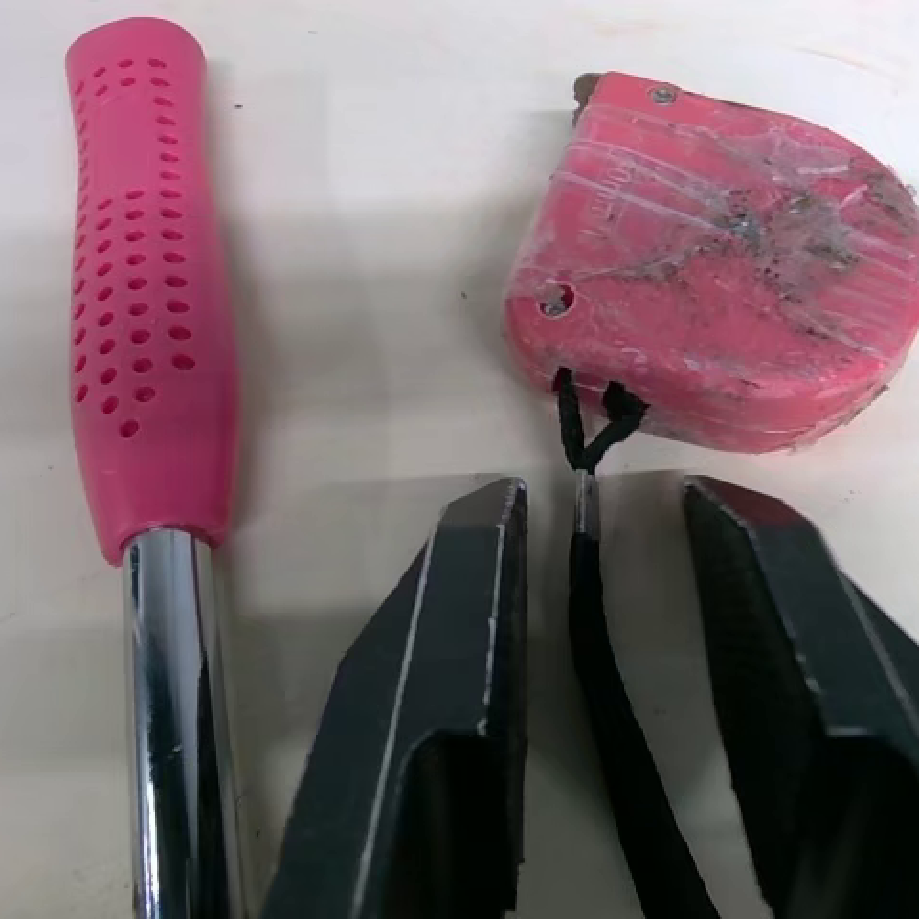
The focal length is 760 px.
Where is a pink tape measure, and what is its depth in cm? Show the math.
Pixel: (724, 259)
Edge pixels: (540, 211), (912, 340)
Size in the image = sqrt((912 - 540)^2 + (340 - 211)^2) = 394 px
Real size ≈ 5.3 cm
Distance from the camera = focal length * real size / size in the image = 760 * 5.3 / 394 = 10.2 cm
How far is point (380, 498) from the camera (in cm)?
10.1
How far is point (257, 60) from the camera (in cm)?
13.8
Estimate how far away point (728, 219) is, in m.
0.106
